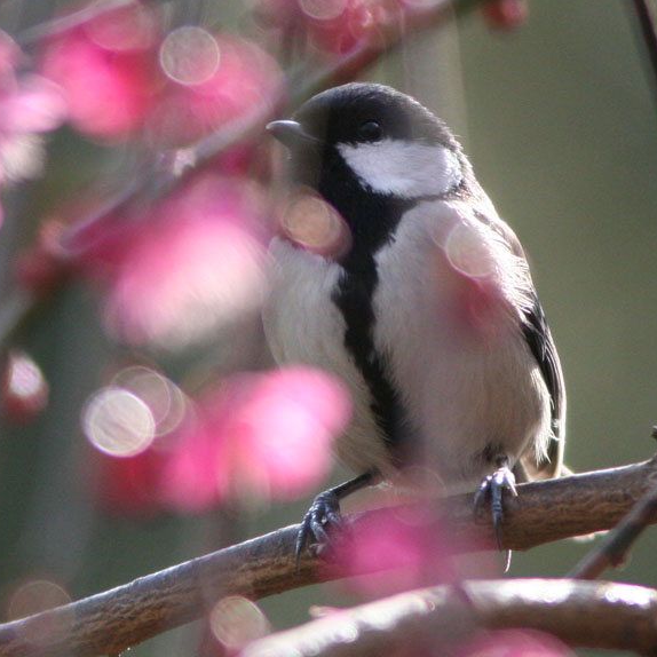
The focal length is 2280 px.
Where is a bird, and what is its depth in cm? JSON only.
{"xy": [410, 305], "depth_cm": 49.1}
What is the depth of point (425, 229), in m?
0.50
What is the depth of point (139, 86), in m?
0.44
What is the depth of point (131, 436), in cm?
41.5
